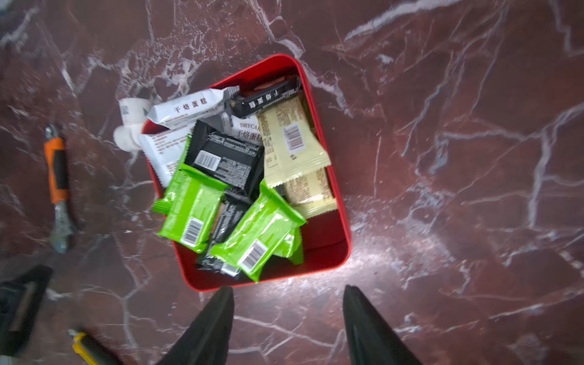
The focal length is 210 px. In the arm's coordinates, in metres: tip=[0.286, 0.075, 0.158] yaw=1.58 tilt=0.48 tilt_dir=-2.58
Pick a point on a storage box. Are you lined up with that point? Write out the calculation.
Storage box: pixel (327, 244)
Where the gripper would land: (321, 218)
Offset right in the picture ≈ 0.007 m
Offset up in the picture ≈ -0.028 m
Picture right, in the arm's axes = (cos(yaw), sin(yaw)) = (cos(1.58), sin(1.58)) = (-0.009, 1.000)
Picture up, in the arm's axes = (-sin(yaw), cos(yaw)) = (-1.000, -0.009)
Move = offset right * picture right + offset up * picture up = 0.007 * (-0.009, 1.000) + (-0.028) * (-1.000, -0.009) = (0.028, 0.007) m
Goal = tip + move = (0.286, 0.075) + (0.028, 0.007) = (0.314, 0.082) m
Length of the move = sqrt(0.028^2 + 0.007^2) = 0.029 m
Lined up (within 0.02 m)? 0.029 >= 0.02, so no
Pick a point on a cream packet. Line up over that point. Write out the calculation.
Cream packet: pixel (297, 155)
Where the gripper would land: (321, 218)
Offset right in the picture ≈ -0.015 m
Offset up in the picture ≈ 0.064 m
Picture right, in the arm's axes = (cos(yaw), sin(yaw)) = (cos(1.58), sin(1.58)) = (-0.009, 1.000)
Picture up, in the arm's axes = (-sin(yaw), cos(yaw)) = (-1.000, -0.009)
Move = offset right * picture right + offset up * picture up = -0.015 * (-0.009, 1.000) + 0.064 * (-1.000, -0.009) = (-0.064, -0.016) m
Goal = tip + move = (0.286, 0.075) + (-0.064, -0.016) = (0.222, 0.059) m
Length of the move = sqrt((-0.064)^2 + (-0.016)^2) = 0.066 m
Lined up already (within 0.02 m)? 0.066 >= 0.02, so no
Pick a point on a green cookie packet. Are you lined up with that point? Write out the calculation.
Green cookie packet: pixel (270, 219)
Where the gripper would land: (321, 218)
Offset right in the picture ≈ -0.040 m
Offset up in the picture ≈ 0.010 m
Picture right, in the arm's axes = (cos(yaw), sin(yaw)) = (cos(1.58), sin(1.58)) = (-0.009, 1.000)
Picture up, in the arm's axes = (-sin(yaw), cos(yaw)) = (-1.000, -0.009)
Move = offset right * picture right + offset up * picture up = -0.040 * (-0.009, 1.000) + 0.010 * (-1.000, -0.009) = (-0.010, -0.040) m
Goal = tip + move = (0.286, 0.075) + (-0.010, -0.040) = (0.276, 0.035) m
Length of the move = sqrt((-0.010)^2 + (-0.040)^2) = 0.041 m
Lined up (within 0.02 m)? 0.041 >= 0.02, so no
